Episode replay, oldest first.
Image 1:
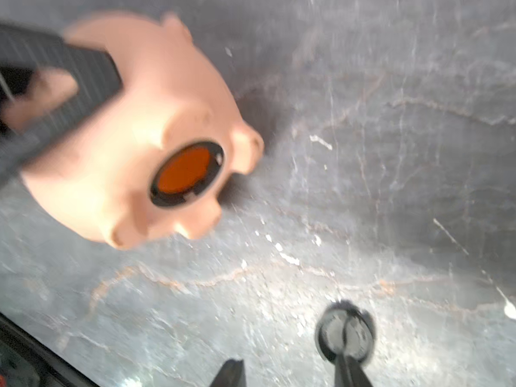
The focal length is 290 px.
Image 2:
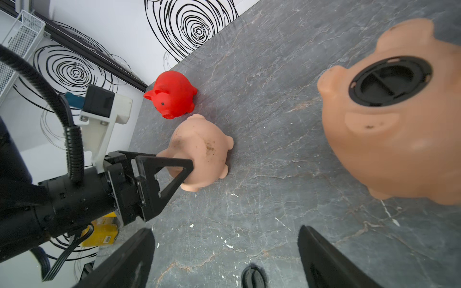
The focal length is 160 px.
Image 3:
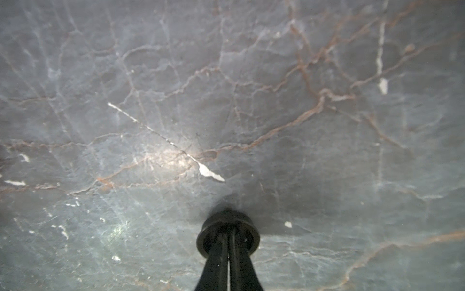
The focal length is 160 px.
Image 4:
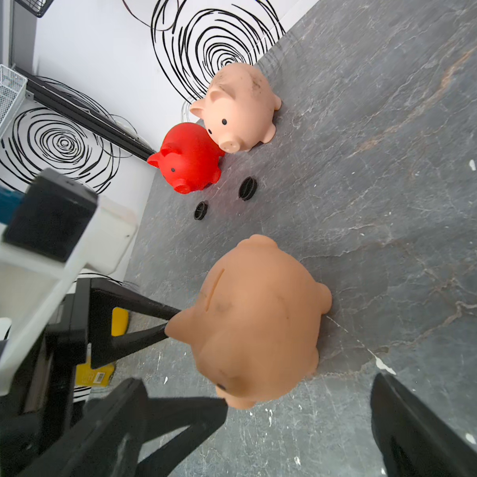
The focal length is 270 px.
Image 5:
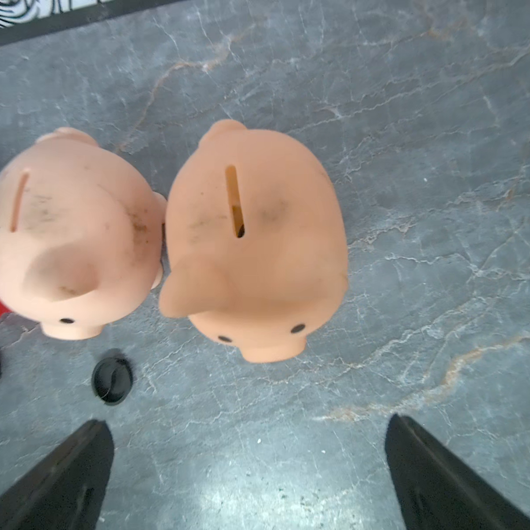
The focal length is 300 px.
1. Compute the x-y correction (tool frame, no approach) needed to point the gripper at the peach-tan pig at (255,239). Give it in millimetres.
left 2, up 40
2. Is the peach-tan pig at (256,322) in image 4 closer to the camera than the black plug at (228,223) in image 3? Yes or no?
no
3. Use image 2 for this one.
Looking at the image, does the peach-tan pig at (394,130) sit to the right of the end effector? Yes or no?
yes
